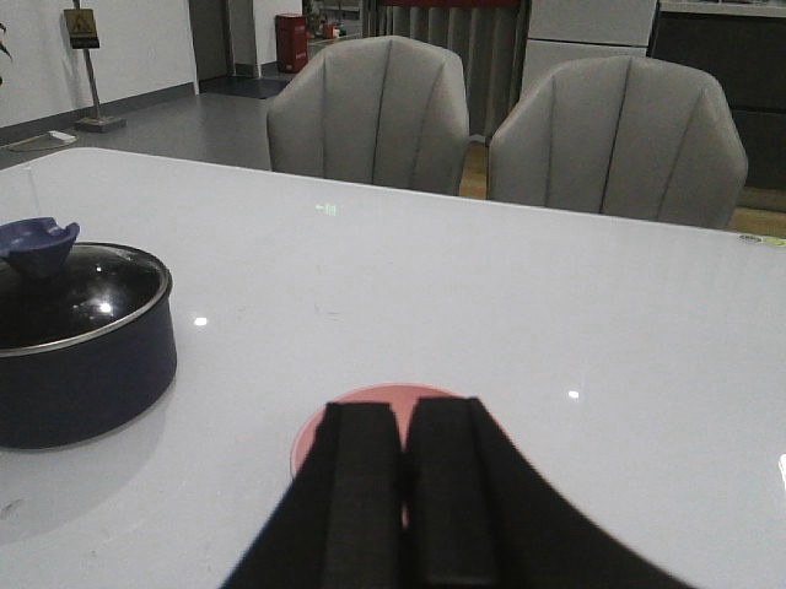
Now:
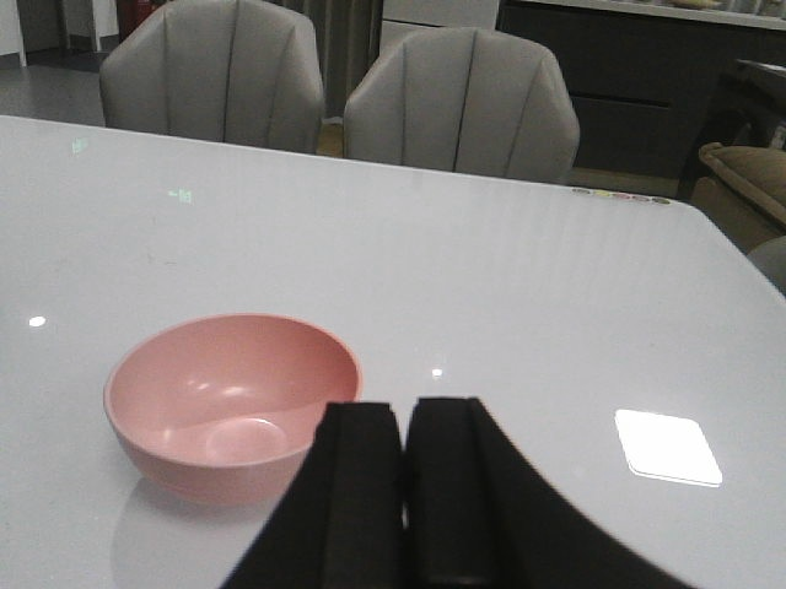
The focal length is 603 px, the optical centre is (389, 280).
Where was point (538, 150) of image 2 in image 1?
[698, 184]
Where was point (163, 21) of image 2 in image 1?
[323, 65]
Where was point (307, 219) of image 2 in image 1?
[455, 269]
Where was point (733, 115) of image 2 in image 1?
out of view
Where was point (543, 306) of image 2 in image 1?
[704, 377]
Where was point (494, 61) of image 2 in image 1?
[650, 91]
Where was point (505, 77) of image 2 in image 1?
[662, 108]
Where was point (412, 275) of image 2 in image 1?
[560, 335]
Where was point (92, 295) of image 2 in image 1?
[269, 344]
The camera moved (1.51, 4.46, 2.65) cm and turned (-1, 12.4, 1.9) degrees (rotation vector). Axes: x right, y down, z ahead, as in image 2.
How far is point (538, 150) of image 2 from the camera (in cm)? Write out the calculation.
Match in image 1: (698, 184)
Lens distortion: small
With the camera's turn undone = (698, 184) rotated by (1, -12.4, -1.9) degrees = (545, 174)
Shift in y = 174 - 150 = 24 px
Pixels from centre = 174 - 280 = -106 px
Depth = (focal length × move down - pixels from centre × move ahead) / shift = (603 × 4.46 - (-106) × 2.65) / 24 = (2689.38 - (-280.9)) / 24 = 2970.28 / 24 = 123.8 cm
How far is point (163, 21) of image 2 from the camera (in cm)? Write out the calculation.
Match in image 1: (323, 65)
Lens distortion: small
With the camera's turn undone = (323, 65) rotated by (1, -12.4, -1.9) degrees = (177, 46)
Shift in y = 46 - 21 = 25 px
Pixels from centre = 46 - 280 = -234 px
Depth = (focal length × move down - pixels from centre × move ahead) / shift = (603 × 4.46 - (-234) × 2.65) / 25 = (2689.38 - (-620.1)) / 25 = 3309.48 / 25 = 132.4 cm
